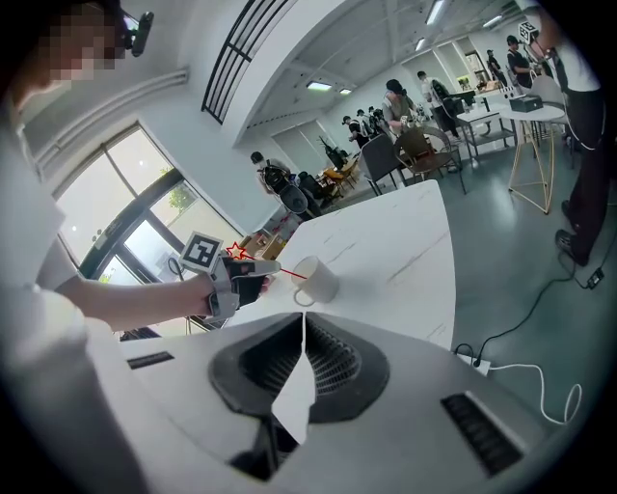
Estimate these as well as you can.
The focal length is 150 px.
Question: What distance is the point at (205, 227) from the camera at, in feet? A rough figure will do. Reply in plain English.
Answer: The point at (205, 227) appears at a camera distance of 8 feet.

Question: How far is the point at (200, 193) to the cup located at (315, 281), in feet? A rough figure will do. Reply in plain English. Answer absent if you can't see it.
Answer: The real-world distance between the point at (200, 193) and the cup located at (315, 281) is approximately 11 feet.

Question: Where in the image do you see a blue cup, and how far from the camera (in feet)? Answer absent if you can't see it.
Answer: absent

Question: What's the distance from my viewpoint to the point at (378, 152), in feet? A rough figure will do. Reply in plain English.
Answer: The distance from the camera to the point at (378, 152) comes out to 4 feet.

